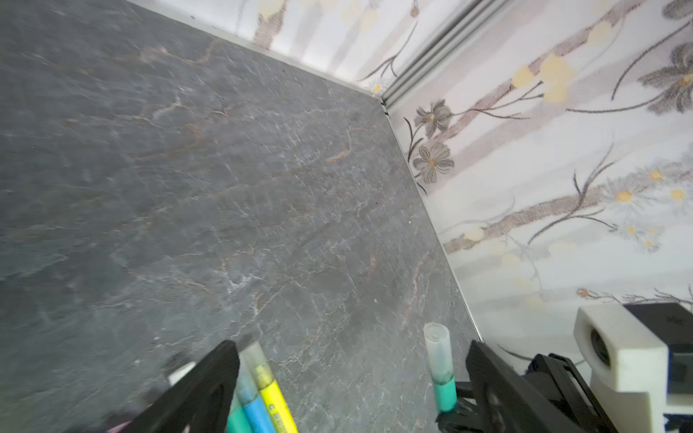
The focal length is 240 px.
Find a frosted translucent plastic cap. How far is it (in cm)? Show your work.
Pixel: (436, 334)
Opposite edges: (434, 322), (445, 383)
Size in pixels = sqrt((445 - 434)**2 + (383 - 322)**2) = 62 px
Actual size ~ 3.8 cm
Depth = focal length * actual size / size in pixels = 240 * 3.8 / 62 = 14.7 cm
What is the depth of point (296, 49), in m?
0.450
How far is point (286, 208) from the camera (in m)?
0.306
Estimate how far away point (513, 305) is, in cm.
57.7
